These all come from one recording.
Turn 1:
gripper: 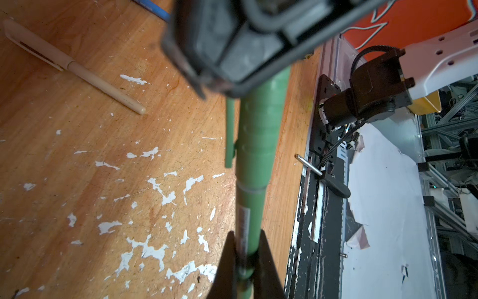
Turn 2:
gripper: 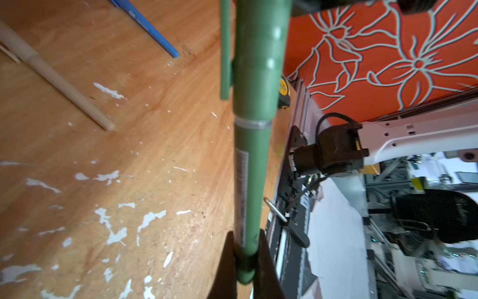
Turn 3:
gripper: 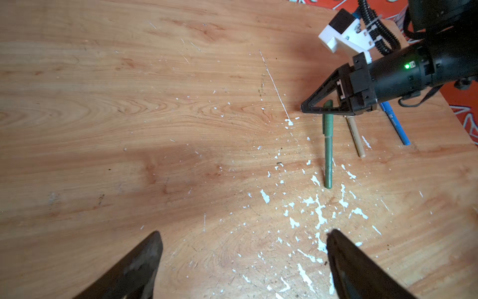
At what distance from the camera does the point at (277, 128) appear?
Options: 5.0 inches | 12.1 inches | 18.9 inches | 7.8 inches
12.1 inches
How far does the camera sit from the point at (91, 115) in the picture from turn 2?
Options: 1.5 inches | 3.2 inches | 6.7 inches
6.7 inches
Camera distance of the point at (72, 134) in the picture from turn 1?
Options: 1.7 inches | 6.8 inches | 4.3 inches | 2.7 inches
6.8 inches
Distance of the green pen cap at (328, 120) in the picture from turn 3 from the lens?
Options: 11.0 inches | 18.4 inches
11.0 inches
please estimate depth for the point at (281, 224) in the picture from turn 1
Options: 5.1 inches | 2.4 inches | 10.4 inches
10.4 inches
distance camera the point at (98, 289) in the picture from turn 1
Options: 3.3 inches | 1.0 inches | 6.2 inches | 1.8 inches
6.2 inches
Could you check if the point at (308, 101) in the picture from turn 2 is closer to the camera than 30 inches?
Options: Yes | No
Yes
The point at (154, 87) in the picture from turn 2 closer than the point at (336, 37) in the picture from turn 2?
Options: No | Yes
Yes
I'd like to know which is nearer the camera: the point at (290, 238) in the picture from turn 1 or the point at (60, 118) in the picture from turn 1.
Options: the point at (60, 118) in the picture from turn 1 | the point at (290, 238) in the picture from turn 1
the point at (60, 118) in the picture from turn 1
